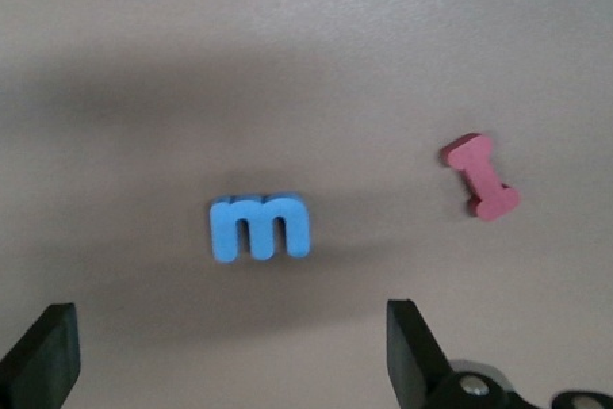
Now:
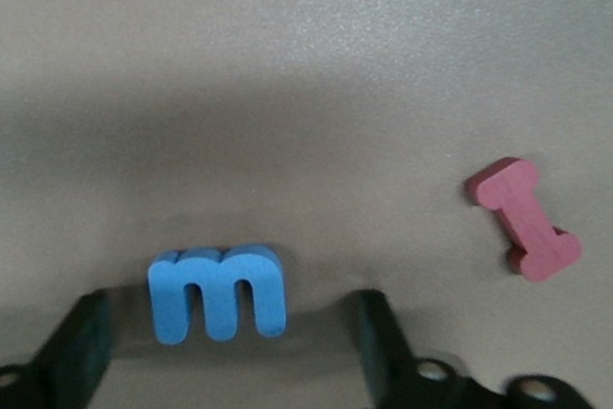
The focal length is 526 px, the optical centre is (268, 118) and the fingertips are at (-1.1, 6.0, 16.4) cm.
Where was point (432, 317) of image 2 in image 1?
[413, 246]
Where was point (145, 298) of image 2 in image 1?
[190, 227]
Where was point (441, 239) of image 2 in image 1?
[421, 190]
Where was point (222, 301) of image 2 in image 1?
[263, 232]
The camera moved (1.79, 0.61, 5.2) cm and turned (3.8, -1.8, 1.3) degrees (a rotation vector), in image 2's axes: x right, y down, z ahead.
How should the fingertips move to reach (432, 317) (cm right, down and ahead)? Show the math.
Same point in image 1: (413, 246)
Lens distortion: small
Without the rotation = (413, 246) rotated by (-3.8, 1.8, -1.3) degrees = (437, 281)
Shift in y = 281 − 317 = -36 px
Pixels from centre = 281 − 118 = 163 px
Depth = (focal length × move down − pixels from centre × move ahead) ÷ shift = (526 × 0.61 − 163 × 5.2) ÷ (-36) = (320.86 − 847.6) ÷ (-36) = -526.74 ÷ (-36) = 14.6 cm
Right of the camera = (x − centre x) × depth ÷ focal length = (432 − 268) × 14.6 ÷ 526 = 4.6 cm
Down from the camera = (y − centre y) × depth ÷ focal length = (317 − 118) × 14.6 ÷ 526 = 5.5 cm
From the fingertips = (right, down, depth) − fingertips = (4.6, 5.5, 14.6) − (-1.1, 6.0, 16.4) = (5.7, -0.5, -1.8) cm
If I closed now, would that point be between the fingertips? no
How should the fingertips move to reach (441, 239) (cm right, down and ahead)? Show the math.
Same point in image 1: (421, 190)
Lens distortion: small
Without the rotation = (421, 190) rotated by (-3.8, 1.8, -1.3) degrees = (443, 223)
Shift in y = 223 − 239 = -16 px
Pixels from centre = 223 − 118 = 105 px
Depth = (focal length × move down − pixels from centre × move ahead) ÷ shift = (526 × 0.61 − 105 × 5.2) ÷ (-16) = (320.86 − 546) ÷ (-16) = -225.14 ÷ (-16) = 14.1 cm
Right of the camera = (x − centre x) × depth ÷ focal length = (441 − 268) × 14.1 ÷ 526 = 4.6 cm
Down from the camera = (y − centre y) × depth ÷ focal length = (239 − 118) × 14.1 ÷ 526 = 3.2 cm
From the fingertips = (right, down, depth) − fingertips = (4.6, 3.2, 14.1) − (-1.1, 6.0, 16.4) = (5.7, -2.8, -2.3) cm
If I closed now, would that point be between the fingertips? no
